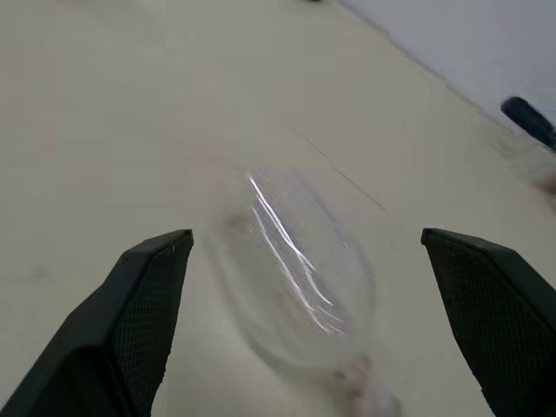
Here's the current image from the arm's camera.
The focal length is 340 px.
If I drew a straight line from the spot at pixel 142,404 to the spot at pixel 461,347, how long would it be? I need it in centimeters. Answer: Somewhere around 7.3 centimeters.
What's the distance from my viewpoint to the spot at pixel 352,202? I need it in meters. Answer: It's about 0.269 meters away.
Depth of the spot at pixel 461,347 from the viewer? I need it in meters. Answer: It's 0.082 meters away.
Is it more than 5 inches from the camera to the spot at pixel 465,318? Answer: No.
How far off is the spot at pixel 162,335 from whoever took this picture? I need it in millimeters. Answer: Roughly 76 millimeters from the viewpoint.
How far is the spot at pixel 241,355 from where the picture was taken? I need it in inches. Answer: 6.5 inches, roughly.
